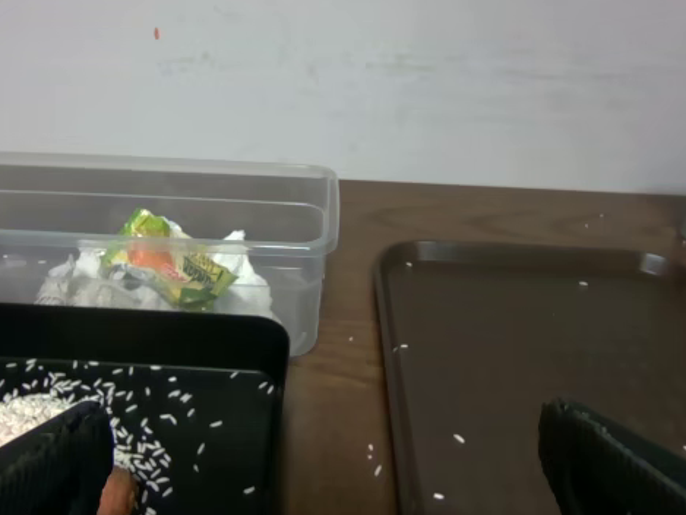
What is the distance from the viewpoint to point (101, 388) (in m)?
0.298

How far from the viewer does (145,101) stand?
561mm

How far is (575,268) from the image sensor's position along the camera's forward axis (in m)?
0.459

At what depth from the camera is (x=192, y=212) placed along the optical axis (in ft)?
1.316

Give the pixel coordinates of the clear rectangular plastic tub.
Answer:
(300, 272)

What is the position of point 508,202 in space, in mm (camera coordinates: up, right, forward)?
(67, 200, 586)

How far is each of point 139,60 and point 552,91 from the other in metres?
0.482

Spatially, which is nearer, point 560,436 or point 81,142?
point 560,436

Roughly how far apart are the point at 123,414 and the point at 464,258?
1.049ft

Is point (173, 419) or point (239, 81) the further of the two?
point (239, 81)

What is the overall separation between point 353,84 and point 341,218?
0.164 meters

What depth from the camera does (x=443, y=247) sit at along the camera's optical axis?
460 millimetres

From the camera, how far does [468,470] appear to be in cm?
26.8

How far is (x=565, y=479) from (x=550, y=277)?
384 mm

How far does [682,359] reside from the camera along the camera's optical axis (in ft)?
1.182

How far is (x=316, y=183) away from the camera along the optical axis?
0.383 meters

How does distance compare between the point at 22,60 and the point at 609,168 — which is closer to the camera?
the point at 22,60

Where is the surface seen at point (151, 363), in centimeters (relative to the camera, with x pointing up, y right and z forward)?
(-7.2, -13.0, 31.7)
